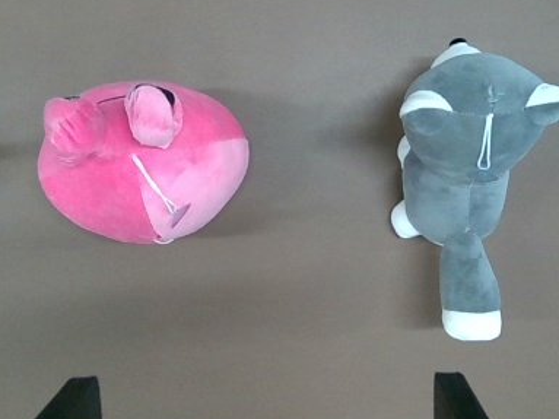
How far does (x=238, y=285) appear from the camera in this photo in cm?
62.5

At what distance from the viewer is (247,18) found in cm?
59.0

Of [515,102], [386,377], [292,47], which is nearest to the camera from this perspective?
[515,102]

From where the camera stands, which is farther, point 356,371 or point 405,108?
point 356,371

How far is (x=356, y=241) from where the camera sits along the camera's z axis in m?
0.615

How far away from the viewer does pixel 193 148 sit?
0.477 metres

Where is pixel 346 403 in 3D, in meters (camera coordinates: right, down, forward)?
(0.075, 0.216, 0.637)

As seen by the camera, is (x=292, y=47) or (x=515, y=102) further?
(x=292, y=47)

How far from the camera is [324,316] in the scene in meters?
0.626

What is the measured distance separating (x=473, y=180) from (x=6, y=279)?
1.642 ft

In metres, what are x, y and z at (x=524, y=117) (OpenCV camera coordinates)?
(0.197, -0.074, 0.441)

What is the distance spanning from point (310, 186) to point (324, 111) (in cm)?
8.1

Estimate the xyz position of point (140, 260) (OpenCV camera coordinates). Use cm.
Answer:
(-15.0, 5.5, 62.6)

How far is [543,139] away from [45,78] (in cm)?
53.9

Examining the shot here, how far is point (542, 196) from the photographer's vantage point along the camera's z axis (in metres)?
0.602

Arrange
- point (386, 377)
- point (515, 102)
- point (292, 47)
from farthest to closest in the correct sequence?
point (386, 377), point (292, 47), point (515, 102)

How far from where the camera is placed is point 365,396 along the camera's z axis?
0.635 meters

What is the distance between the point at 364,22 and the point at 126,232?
0.323m

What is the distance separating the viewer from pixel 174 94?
1.532 ft

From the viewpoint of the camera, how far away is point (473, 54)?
461 mm

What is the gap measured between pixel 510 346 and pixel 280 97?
0.374 meters

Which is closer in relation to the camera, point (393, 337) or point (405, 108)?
point (405, 108)

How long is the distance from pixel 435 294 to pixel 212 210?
0.869ft
